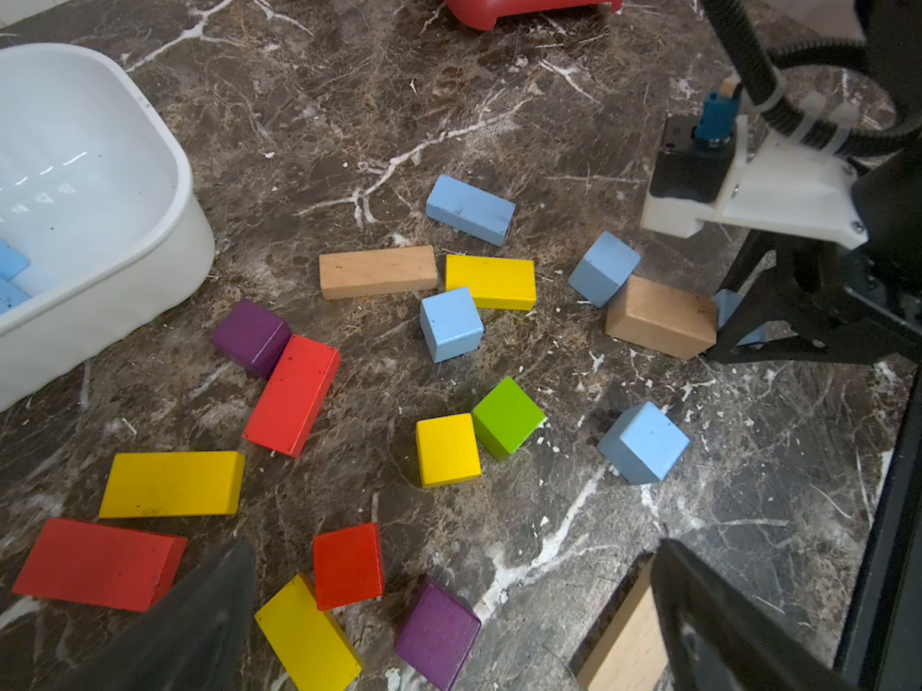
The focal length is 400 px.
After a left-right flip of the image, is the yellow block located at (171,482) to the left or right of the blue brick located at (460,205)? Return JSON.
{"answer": "right"}
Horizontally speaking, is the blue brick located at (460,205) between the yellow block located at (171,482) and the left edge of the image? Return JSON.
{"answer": "no"}
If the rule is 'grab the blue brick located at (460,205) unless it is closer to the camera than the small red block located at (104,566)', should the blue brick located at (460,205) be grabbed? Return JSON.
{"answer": "yes"}
